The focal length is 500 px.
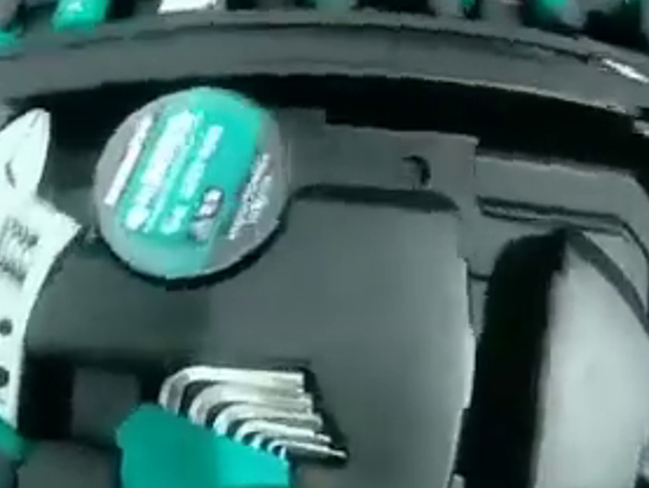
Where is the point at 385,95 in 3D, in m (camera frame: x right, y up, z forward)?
(0.018, 0.044, 0.141)

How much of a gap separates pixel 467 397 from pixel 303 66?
99 millimetres

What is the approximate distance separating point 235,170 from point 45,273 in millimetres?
63

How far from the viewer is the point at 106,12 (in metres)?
0.154

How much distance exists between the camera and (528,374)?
11.6 centimetres

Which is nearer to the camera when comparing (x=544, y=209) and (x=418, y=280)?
(x=418, y=280)

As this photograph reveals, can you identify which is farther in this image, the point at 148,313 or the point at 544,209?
the point at 544,209

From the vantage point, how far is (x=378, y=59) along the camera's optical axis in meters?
0.135

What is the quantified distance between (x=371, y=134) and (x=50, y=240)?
10.3 centimetres

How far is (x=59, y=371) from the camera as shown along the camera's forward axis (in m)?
0.121

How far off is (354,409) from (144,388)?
0.055 metres

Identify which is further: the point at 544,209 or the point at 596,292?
the point at 544,209

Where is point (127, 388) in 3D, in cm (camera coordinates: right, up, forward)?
(-5.1, -3.8, 11.9)

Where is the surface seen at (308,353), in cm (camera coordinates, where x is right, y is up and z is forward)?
(-0.4, -2.6, 11.8)

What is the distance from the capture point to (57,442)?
0.117 m

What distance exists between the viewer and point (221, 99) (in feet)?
0.438

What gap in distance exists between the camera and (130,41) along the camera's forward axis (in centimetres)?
14.2

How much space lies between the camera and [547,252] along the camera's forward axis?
12.6 centimetres

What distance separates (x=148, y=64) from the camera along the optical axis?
0.455 ft

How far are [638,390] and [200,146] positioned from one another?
13.8cm

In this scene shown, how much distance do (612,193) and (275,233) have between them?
0.118m
